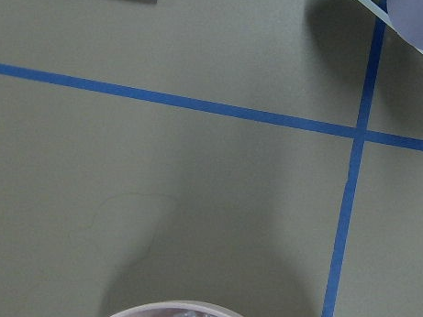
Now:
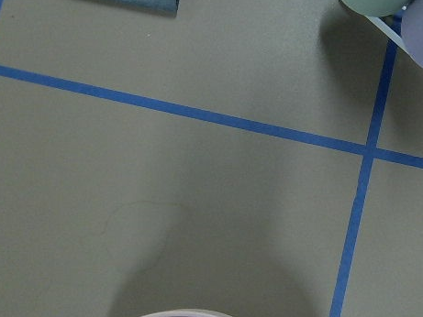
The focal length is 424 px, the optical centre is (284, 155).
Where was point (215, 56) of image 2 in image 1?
[198, 42]
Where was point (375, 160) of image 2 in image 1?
[366, 143]
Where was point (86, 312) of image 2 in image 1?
[77, 308]
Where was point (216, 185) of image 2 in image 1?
[204, 174]
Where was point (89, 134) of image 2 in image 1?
[72, 126]
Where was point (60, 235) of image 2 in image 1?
[47, 231]
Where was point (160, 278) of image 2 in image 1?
[150, 271]
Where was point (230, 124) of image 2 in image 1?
[216, 111]
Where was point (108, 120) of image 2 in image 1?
[92, 112]
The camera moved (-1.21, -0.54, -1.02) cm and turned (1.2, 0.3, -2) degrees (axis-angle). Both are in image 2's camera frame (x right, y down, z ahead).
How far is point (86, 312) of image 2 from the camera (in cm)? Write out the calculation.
Match in image 1: (77, 308)
Lens distortion: small
Corrected for the turn = (77, 308) rotated by (-1.2, -0.3, 2) degrees = (67, 311)
Disparity in x = 67 − 86 = -19 px
Pixels from centre = 67 − 284 = -217 px
Depth = (focal length × move right − pixels from centre × move ahead) / disparity = (424 × (-1.21) − (-217) × (-1.02)) / (-19) = (-513.04 − 221.34) / (-19) = -734.38 / (-19) = 38.7 cm
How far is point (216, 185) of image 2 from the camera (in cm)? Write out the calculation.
Match in image 1: (204, 174)
Lens distortion: small
Corrected for the turn = (204, 174) rotated by (-1.2, -0.3, 2) degrees = (201, 180)
Disparity in x = 201 − 216 = -15 px
Pixels from centre = 201 − 284 = -83 px
Depth = (focal length × move right − pixels from centre × move ahead) / disparity = (424 × (-1.21) − (-83) × (-1.02)) / (-15) = (-513.04 − 84.66) / (-15) = -597.7 / (-15) = 39.8 cm
